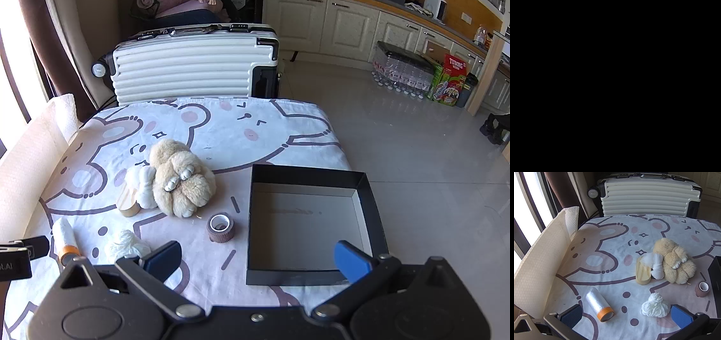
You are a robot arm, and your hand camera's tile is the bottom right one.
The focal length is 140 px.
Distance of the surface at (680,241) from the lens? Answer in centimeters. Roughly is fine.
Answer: 49 cm
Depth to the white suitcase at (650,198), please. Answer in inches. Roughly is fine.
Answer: 23 in
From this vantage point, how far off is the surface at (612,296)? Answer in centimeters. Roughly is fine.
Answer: 36 cm
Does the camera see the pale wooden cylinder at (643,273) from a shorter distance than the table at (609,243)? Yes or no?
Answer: yes
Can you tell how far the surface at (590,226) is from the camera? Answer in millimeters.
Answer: 630 mm
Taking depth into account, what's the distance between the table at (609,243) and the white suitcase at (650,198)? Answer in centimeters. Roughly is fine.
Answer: 29 cm
